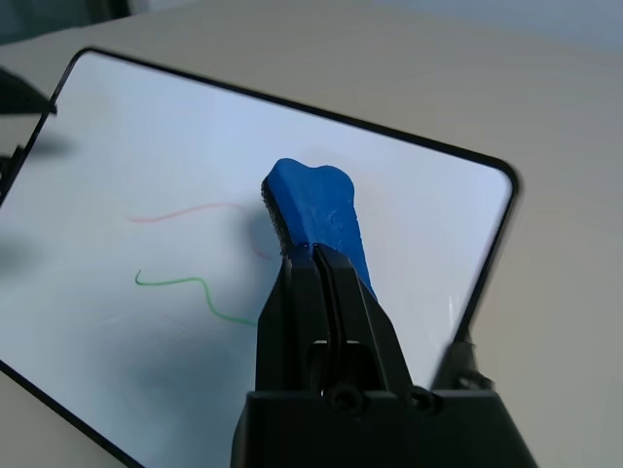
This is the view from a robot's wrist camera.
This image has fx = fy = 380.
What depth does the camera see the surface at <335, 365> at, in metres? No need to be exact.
0.08 m
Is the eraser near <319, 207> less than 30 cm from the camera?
yes
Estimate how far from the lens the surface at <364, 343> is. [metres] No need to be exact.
0.08 m
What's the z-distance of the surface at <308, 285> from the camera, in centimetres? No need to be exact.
10 cm
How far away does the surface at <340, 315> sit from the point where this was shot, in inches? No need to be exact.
4 in
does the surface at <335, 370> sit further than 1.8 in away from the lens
yes
